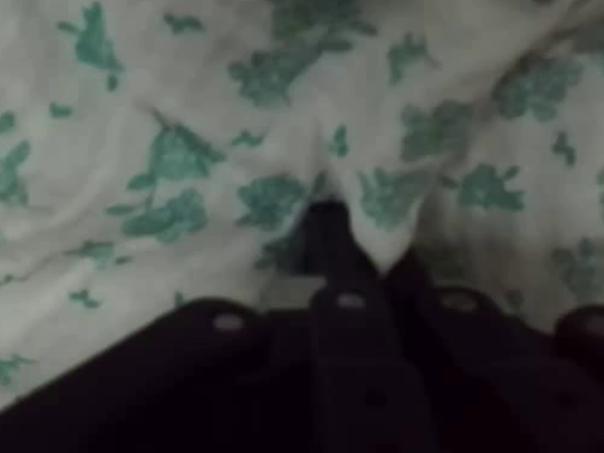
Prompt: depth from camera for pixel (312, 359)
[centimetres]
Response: Close to 10.9 cm.

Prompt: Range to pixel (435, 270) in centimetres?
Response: Pixel (435, 270) sits about 16.1 cm away.

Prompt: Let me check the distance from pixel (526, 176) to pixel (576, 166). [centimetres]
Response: They're about 0.8 cm apart.

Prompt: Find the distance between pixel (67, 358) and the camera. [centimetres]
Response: Pixel (67, 358) sits about 17.1 cm away.

